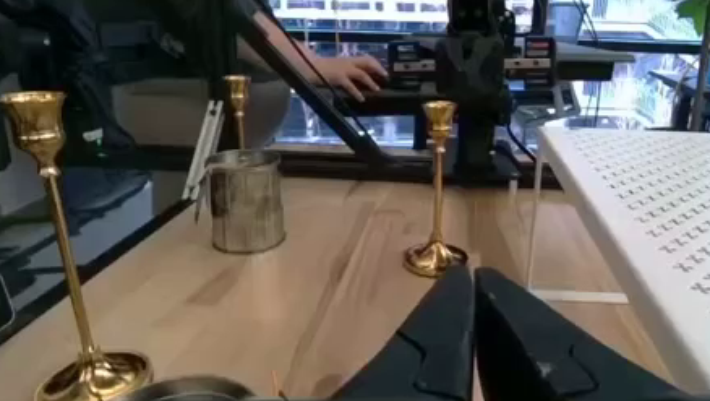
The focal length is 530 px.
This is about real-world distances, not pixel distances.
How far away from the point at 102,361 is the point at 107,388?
0.023 metres

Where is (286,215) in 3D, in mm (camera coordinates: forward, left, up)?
(660, 81, -18)

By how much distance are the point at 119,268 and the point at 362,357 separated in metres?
0.277

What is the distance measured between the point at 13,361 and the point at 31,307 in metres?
0.072

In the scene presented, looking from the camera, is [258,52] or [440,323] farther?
[258,52]

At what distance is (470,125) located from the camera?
28.69 inches

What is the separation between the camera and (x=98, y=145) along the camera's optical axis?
34.88 inches

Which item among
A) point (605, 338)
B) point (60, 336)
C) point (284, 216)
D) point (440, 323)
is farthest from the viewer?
point (284, 216)

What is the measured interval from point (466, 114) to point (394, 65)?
0.170 m

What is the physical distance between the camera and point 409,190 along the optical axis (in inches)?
28.94

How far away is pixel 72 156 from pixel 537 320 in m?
0.911

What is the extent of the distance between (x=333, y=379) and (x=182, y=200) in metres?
0.421

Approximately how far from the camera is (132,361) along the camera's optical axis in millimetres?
392

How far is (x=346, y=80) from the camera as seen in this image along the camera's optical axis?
29.92 inches

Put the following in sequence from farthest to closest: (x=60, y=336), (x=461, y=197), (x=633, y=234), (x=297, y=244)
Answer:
(x=461, y=197) > (x=297, y=244) > (x=60, y=336) > (x=633, y=234)

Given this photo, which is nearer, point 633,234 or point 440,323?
point 440,323

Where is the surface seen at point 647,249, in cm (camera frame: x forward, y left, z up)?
(20.1, -12.0, -2.0)

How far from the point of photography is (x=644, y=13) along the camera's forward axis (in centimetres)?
292.9

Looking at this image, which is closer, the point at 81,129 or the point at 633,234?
the point at 633,234

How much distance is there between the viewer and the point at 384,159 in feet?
2.541

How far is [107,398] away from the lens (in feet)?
1.174

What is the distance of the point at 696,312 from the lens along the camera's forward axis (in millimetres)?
157

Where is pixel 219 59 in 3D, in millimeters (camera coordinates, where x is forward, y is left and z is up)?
(761, 184, 196)
